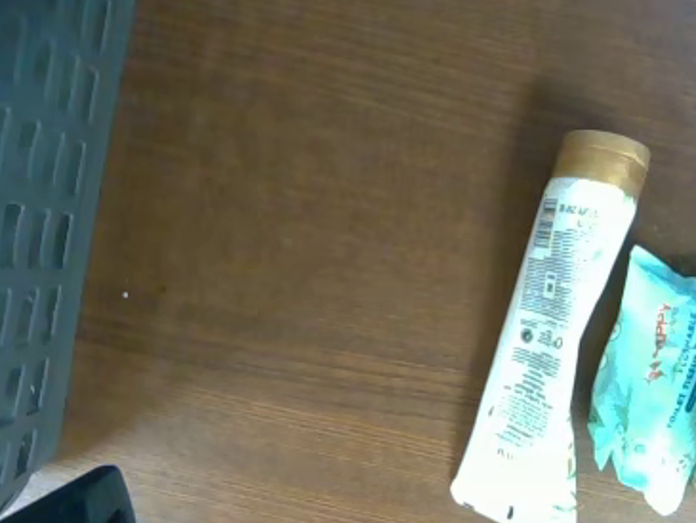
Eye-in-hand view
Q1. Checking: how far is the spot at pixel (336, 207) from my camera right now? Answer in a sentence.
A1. The distance between the lens and the spot at pixel (336, 207) is 36.6 cm.

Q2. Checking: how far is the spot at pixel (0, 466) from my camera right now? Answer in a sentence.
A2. The distance between the lens and the spot at pixel (0, 466) is 31.4 cm.

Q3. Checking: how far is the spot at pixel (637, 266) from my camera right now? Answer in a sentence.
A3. The distance between the lens and the spot at pixel (637, 266) is 31.1 cm.

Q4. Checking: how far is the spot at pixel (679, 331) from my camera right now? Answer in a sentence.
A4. The distance between the lens and the spot at pixel (679, 331) is 29.8 cm.

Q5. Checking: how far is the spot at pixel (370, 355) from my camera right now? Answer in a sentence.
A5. The distance between the lens and the spot at pixel (370, 355) is 35.9 cm.

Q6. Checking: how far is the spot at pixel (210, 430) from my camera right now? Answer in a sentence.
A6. The distance between the lens and the spot at pixel (210, 430) is 37.0 cm.

